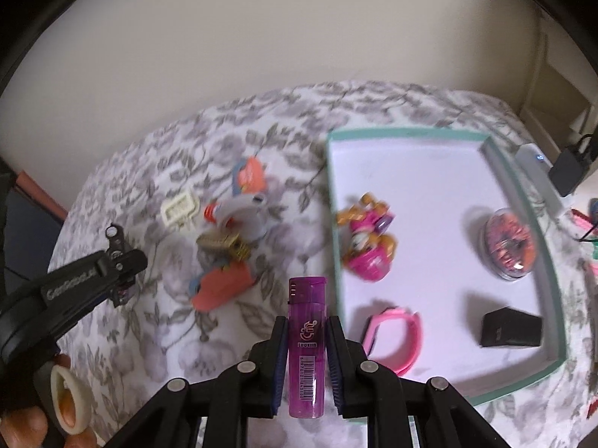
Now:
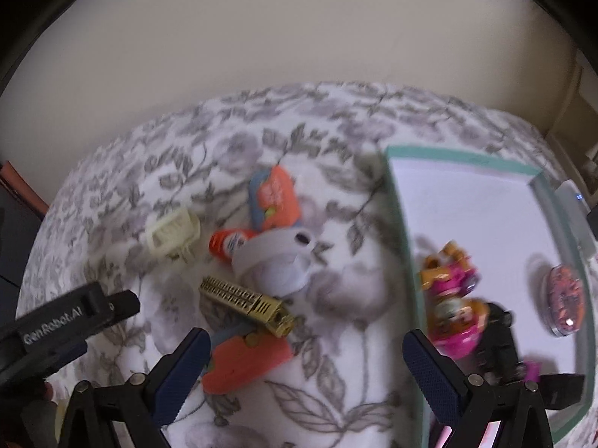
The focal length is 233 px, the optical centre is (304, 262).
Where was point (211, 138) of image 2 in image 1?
[208, 141]
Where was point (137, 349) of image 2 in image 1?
[151, 294]
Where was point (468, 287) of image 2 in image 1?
[380, 226]
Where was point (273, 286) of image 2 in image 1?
[243, 235]
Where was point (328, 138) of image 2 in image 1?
[294, 132]
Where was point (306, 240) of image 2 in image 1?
[260, 200]
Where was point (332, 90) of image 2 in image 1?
[304, 93]
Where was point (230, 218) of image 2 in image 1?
[220, 196]
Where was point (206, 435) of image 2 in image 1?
[193, 351]
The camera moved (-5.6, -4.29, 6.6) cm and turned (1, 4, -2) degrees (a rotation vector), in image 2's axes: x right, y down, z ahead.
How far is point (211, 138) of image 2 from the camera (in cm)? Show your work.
Same point in image 1: (208, 141)
Lens distortion: too large to triangulate
Estimated depth ≈ 26.8 cm
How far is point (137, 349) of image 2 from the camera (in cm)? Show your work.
Same point in image 1: (151, 294)
Lens distortion: too large to triangulate
Estimated depth ≈ 16.5 cm
